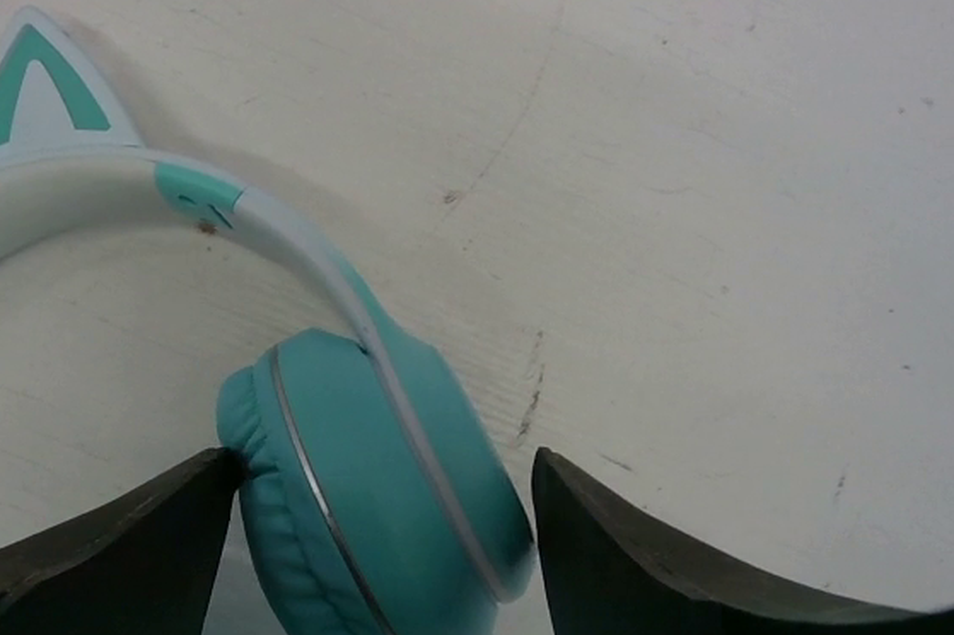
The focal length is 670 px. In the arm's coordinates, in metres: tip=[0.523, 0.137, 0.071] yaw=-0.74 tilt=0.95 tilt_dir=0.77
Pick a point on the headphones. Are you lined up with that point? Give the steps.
Headphones: at (386, 528)
Going straight down, the gripper lands at: (380, 468)
Error right in the image ≈ 0.000 m
Error up in the image ≈ -0.009 m
Image right, in the arm's axes = (cos(yaw), sin(yaw)) = (cos(-0.74), sin(-0.74)) = (0.738, -0.674)
Image up, in the arm's axes = (-sin(yaw), cos(yaw)) = (0.674, 0.738)
Move = error right · image right + error up · image up = 0.000 · (0.738, -0.674) + (-0.009) · (0.674, 0.738) = (-0.006, -0.007) m
Target = tip + move = (0.523, 0.137) + (-0.006, -0.007) = (0.517, 0.130) m
Length of the move = √((-0.006)² + (-0.007)²) = 0.009 m
Lined up (within 0.02 m)? 0.009 < 0.02, so yes
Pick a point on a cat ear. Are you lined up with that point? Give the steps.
Cat ear: at (41, 98)
Going straight down, the gripper lands at: (380, 468)
Error right in the image ≈ -0.093 m
Error up in the image ≈ 0.099 m
Image right, in the arm's axes = (cos(yaw), sin(yaw)) = (cos(-0.74), sin(-0.74)) = (0.738, -0.674)
Image up, in the arm's axes = (-sin(yaw), cos(yaw)) = (0.674, 0.738)
Move = error right · image right + error up · image up = -0.093 · (0.738, -0.674) + 0.099 · (0.674, 0.738) = (-0.002, 0.136) m
Target = tip + move = (0.523, 0.137) + (-0.002, 0.136) = (0.521, 0.273) m
Length of the move = √((-0.002)² + 0.136²) = 0.136 m
Lined up (within 0.02 m)? 0.136 ≥ 0.02, so no
